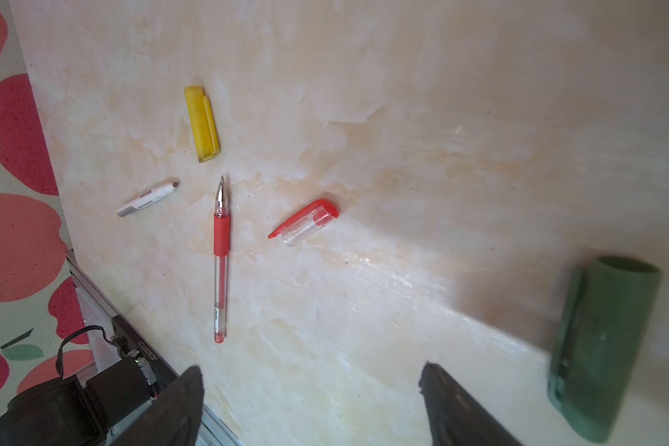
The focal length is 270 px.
Reaching the white pen near (x=161, y=191) means the fingers travel 12.5 centimetres to the left, 1.6 centimetres up and 14.7 centimetres forward.
